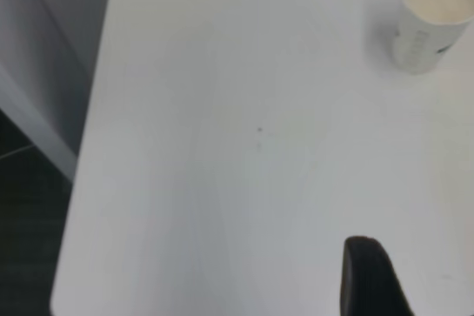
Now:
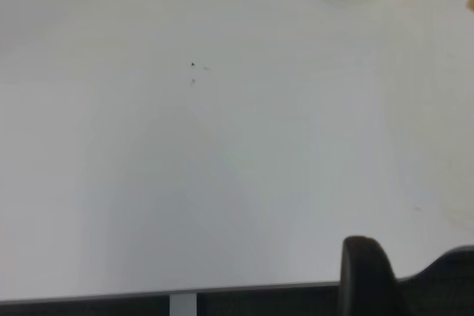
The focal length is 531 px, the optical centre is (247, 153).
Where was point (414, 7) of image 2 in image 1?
[463, 85]
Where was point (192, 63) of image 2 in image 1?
[256, 129]
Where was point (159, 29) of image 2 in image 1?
[233, 93]
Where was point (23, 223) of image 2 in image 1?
[116, 262]
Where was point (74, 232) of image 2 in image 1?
[156, 274]
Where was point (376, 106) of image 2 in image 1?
[420, 179]
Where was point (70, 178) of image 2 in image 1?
[154, 226]
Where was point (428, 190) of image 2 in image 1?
[461, 261]
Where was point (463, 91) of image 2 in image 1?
out of view
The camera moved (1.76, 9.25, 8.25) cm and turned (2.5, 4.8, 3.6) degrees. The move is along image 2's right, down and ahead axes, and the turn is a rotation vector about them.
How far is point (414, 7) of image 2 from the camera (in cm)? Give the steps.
Match in image 1: (463, 85)
Lens distortion: small
Corrected for the turn = (463, 85) rotated by (-2.5, -4.8, -3.6) degrees = (408, 98)
Parallax in y = 98 - 7 = 91 px
Pixels from centre = 98 - 153 = -55 px
Depth = (focal length * move down - pixels from centre * move ahead) / parallax = (531 * 9.25 - (-55) * 8.25) / 91 = (4911.75 - (-453.75)) / 91 = 5365.5 / 91 = 59.0 cm
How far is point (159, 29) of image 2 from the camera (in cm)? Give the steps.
Match in image 1: (233, 93)
Lens distortion: small
Corrected for the turn = (233, 93) rotated by (-2.5, -4.8, -3.6) degrees = (185, 118)
Parallax in y = 118 - 29 = 89 px
Pixels from centre = 118 - 153 = -35 px
Depth = (focal length * move down - pixels from centre * move ahead) / parallax = (531 * 9.25 - (-35) * 8.25) / 89 = (4911.75 - (-288.75)) / 89 = 5200.5 / 89 = 58.4 cm
